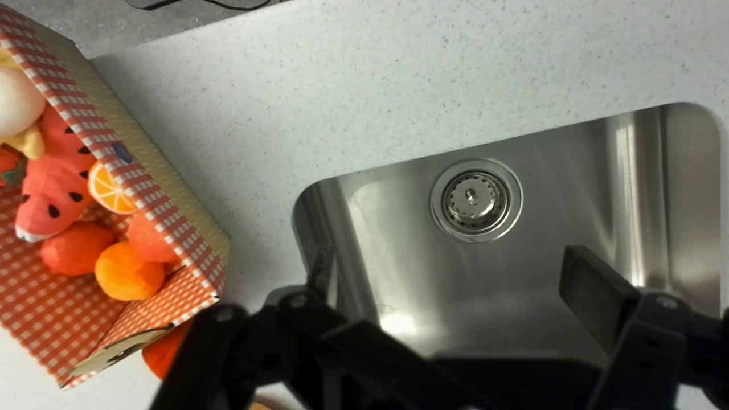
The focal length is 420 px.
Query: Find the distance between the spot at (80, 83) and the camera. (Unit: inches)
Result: 12.9 inches
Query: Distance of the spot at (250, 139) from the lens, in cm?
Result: 37.6 centimetres
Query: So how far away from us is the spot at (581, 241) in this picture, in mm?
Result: 537 millimetres
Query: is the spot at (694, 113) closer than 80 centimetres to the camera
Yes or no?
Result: yes
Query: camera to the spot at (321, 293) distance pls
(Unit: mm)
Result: 125 millimetres
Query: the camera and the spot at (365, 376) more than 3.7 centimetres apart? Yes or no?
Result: yes
